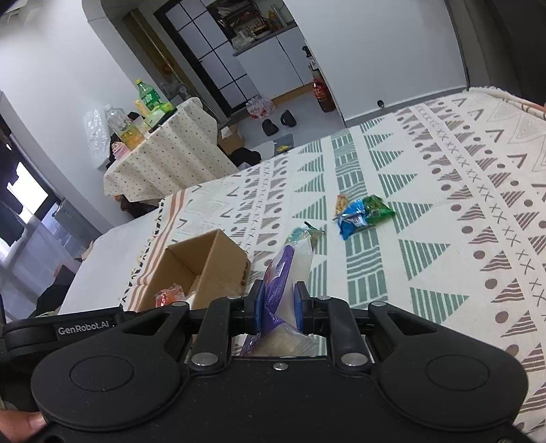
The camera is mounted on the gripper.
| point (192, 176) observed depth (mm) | 1000 |
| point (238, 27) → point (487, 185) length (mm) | 3147 |
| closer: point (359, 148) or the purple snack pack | purple snack pack |
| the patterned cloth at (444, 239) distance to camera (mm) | 300 |
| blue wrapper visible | 1 |
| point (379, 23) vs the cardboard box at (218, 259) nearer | cardboard box at (218, 259) |
